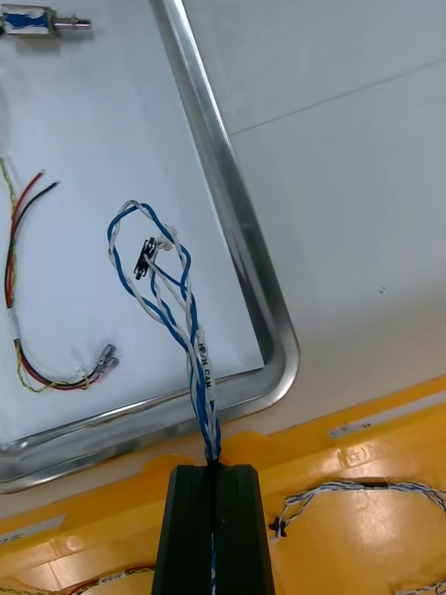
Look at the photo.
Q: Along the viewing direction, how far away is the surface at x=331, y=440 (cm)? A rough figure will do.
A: Close to 23 cm.
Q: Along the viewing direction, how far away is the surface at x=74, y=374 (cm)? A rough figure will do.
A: Close to 28 cm.
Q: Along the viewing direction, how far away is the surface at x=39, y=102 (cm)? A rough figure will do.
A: Close to 25 cm.
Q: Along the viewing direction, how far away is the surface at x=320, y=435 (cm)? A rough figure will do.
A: Close to 25 cm.
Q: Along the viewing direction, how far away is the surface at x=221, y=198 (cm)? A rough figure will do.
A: Close to 25 cm.
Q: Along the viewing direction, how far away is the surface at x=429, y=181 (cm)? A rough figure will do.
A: Close to 26 cm.
